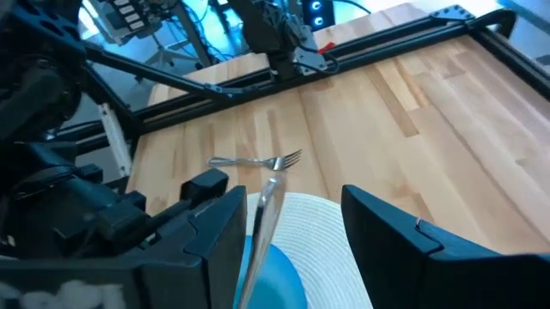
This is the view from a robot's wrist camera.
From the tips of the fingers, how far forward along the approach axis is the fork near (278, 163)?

342 millimetres

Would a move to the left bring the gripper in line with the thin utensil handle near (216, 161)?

yes

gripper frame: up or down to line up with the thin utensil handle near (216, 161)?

down

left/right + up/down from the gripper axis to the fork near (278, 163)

4 millimetres left / 128 millimetres down

